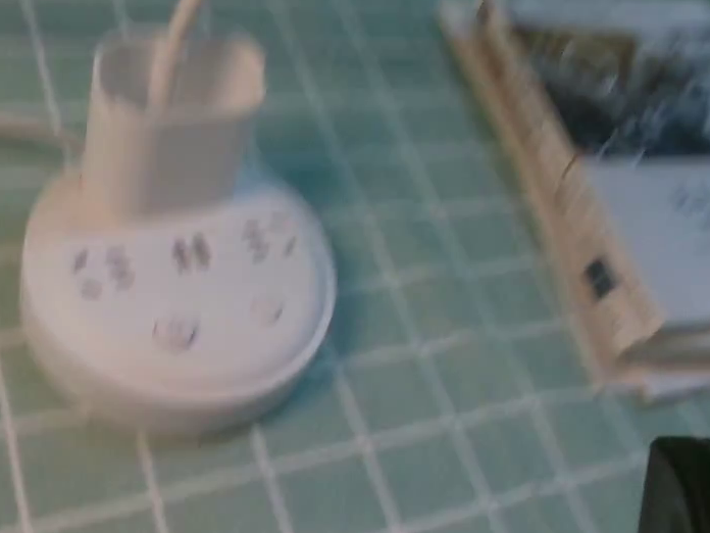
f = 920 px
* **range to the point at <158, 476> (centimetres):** 34.5
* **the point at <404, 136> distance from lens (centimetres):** 48.0
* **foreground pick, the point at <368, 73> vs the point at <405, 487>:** point at <405, 487>
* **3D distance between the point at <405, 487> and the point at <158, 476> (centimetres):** 9.8
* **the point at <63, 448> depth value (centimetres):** 34.0
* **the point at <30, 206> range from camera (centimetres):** 38.9
